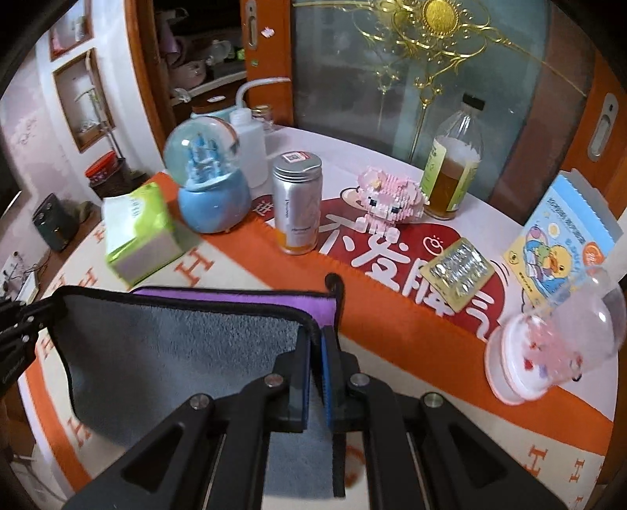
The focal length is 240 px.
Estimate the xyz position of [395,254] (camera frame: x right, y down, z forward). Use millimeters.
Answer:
(103, -20, 295)

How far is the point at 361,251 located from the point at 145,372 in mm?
262

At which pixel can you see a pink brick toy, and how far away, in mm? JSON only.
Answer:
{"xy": [388, 196], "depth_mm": 263}

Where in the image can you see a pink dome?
(549, 345)

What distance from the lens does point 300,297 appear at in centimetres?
24.1

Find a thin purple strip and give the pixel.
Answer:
[243,296]

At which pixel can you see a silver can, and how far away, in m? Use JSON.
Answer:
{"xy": [296, 204], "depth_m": 0.233}

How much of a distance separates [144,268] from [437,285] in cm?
37.3

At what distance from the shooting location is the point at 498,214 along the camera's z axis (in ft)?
1.170

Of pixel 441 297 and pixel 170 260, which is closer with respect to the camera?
pixel 441 297

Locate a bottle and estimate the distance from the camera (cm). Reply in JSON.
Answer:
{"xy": [451, 169], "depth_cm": 26.2}

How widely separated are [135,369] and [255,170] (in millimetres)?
317

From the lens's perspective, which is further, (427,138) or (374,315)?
(427,138)

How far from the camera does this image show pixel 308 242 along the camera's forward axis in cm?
27.8

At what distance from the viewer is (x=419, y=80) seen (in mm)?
317

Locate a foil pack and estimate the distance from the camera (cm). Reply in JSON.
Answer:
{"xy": [461, 275], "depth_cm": 27.2}

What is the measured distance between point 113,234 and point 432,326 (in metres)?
0.410

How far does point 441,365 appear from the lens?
8.41 inches

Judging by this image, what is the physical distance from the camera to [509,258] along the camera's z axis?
28.4 cm

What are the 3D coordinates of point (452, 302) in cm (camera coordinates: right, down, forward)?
(16.5, 3.9, 25.1)

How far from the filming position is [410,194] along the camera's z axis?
0.262 m

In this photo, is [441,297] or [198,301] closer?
[198,301]

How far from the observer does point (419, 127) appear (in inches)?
15.80
